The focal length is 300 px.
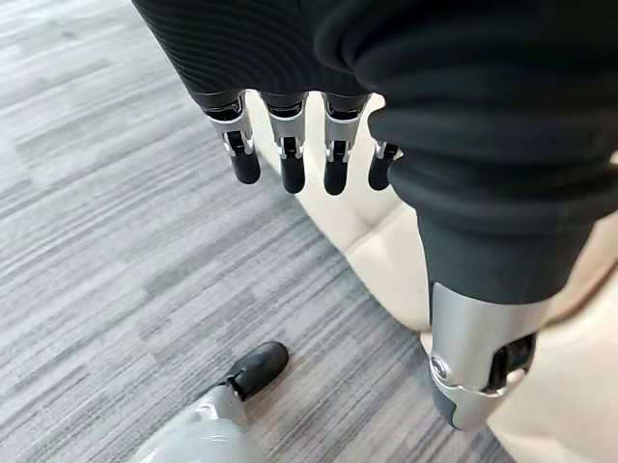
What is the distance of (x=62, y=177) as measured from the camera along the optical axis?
0.617 m

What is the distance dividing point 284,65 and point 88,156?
75.8cm

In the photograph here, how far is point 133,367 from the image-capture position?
20.80 inches

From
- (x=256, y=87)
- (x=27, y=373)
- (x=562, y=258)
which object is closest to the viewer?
(x=562, y=258)

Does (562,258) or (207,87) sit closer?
(562,258)

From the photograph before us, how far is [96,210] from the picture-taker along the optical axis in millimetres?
605

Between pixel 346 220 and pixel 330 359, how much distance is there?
28.0 centimetres

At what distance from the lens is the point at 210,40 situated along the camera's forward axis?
0.222ft

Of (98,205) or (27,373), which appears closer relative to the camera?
(27,373)

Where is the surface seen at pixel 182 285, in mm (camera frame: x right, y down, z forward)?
(-258, 73, 584)

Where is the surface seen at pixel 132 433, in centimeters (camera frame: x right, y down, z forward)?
(-30.4, 30.7, 49.9)

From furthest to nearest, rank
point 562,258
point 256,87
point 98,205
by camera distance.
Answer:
1. point 98,205
2. point 256,87
3. point 562,258

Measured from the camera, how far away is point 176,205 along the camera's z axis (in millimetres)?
635

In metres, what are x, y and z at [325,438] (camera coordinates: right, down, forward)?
(0.017, 0.346, 0.550)

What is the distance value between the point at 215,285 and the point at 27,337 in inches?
12.51

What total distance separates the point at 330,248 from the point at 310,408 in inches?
12.48

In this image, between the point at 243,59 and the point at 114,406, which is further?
the point at 114,406

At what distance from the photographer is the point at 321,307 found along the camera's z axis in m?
0.618

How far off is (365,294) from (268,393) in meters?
0.270

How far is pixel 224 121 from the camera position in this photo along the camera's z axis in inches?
5.27

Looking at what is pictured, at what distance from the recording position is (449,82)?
4.7 centimetres

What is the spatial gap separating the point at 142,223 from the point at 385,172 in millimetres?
596

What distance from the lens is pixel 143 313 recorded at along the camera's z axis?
0.557 meters
